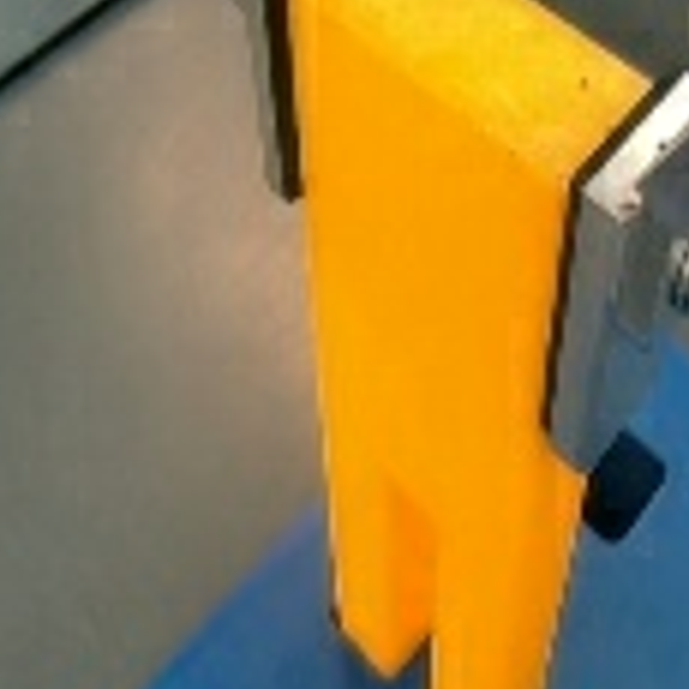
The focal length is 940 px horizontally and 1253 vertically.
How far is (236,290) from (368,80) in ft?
0.807

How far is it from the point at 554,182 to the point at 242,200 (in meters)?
0.295

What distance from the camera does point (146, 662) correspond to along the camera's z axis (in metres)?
0.293

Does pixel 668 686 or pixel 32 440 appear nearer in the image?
pixel 668 686

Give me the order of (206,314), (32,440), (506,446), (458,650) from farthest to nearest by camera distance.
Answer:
(206,314), (32,440), (458,650), (506,446)

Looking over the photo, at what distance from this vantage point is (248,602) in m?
0.246

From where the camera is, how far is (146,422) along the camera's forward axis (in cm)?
34.0

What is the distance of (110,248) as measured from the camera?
384 millimetres

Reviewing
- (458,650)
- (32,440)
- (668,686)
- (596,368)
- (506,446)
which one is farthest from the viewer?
(32,440)

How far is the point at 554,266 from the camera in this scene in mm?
116

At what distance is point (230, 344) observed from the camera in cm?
35.7

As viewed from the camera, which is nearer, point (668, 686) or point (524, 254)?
point (524, 254)

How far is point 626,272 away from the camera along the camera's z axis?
0.349 feet

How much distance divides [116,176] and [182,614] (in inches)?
6.42

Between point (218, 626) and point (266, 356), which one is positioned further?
point (266, 356)

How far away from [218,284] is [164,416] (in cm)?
5.1

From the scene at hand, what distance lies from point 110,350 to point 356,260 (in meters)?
0.226

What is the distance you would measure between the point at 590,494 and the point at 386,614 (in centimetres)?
11.5

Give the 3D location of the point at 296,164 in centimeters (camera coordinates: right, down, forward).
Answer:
(-0.7, -2.1, 15.1)

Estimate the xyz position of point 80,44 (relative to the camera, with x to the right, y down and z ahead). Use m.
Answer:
(-0.122, -0.104, 0.453)

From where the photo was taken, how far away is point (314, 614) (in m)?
0.243

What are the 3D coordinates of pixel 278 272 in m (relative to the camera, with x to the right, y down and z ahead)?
(-0.026, -0.021, 0.375)

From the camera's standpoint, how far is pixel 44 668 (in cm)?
29.3
